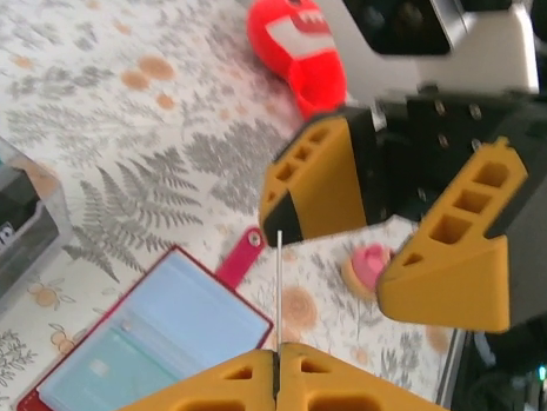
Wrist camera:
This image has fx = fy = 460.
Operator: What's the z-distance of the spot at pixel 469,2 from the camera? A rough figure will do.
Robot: 161 millimeters
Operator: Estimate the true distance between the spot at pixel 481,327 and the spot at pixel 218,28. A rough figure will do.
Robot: 580 millimeters
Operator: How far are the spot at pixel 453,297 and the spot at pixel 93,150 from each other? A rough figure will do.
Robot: 342 millimeters
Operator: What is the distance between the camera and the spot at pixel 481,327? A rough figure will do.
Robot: 142 millimeters
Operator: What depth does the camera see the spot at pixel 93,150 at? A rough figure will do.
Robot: 398 millimeters
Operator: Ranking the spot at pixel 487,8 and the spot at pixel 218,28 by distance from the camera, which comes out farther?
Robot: the spot at pixel 218,28
